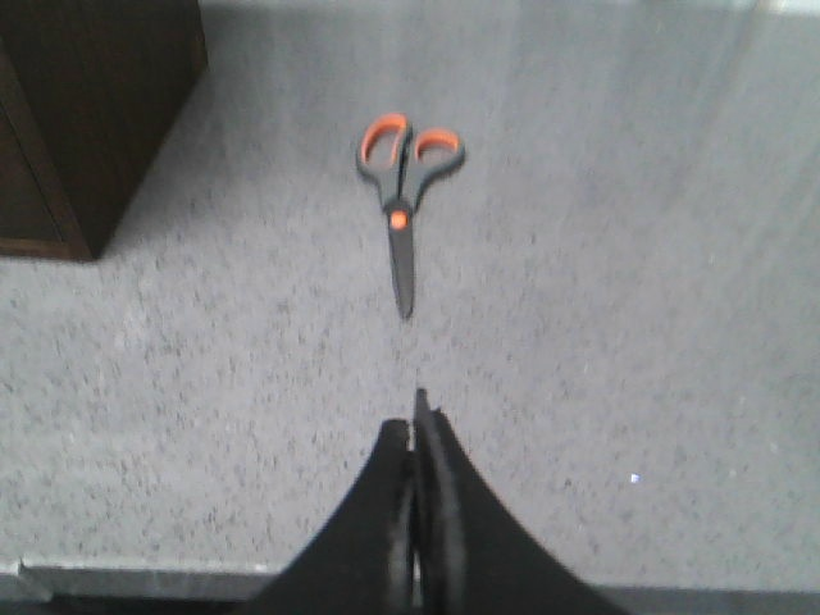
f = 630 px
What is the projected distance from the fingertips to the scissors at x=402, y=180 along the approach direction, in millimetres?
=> Close to 337 mm.
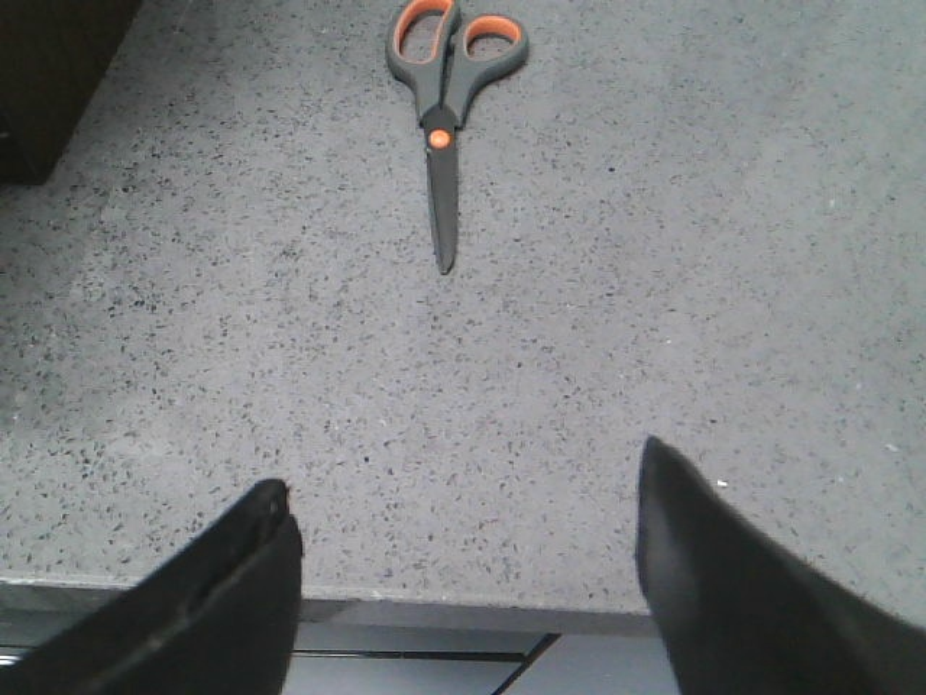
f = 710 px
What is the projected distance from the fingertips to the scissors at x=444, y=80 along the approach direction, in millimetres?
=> Close to 310 mm.
